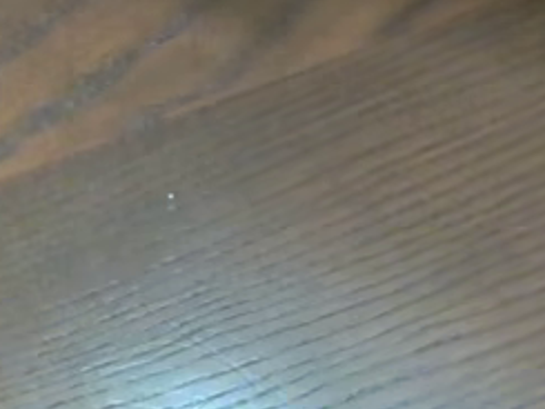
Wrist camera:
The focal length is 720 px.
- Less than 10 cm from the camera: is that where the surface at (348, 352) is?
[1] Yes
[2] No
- 2
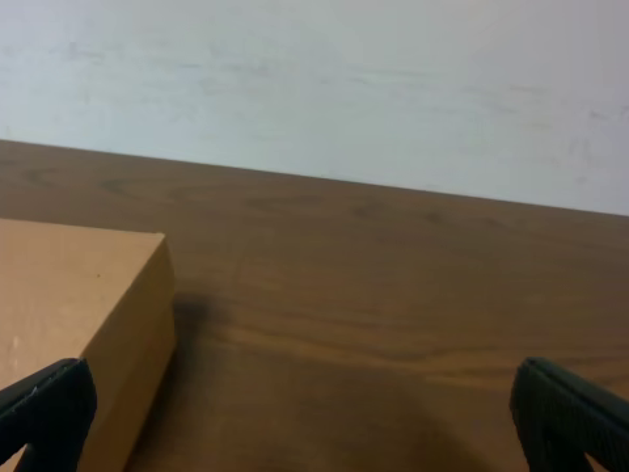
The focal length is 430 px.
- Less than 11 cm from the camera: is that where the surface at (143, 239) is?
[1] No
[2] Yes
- 1
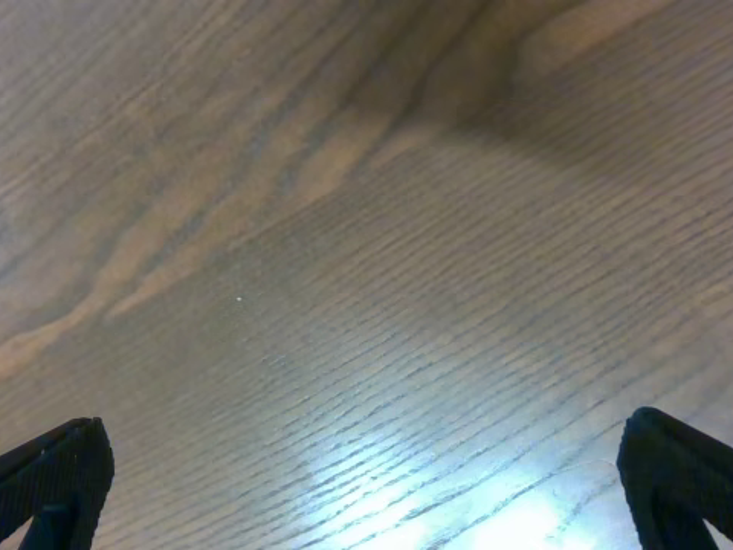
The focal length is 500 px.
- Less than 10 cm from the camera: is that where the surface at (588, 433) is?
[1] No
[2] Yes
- 1
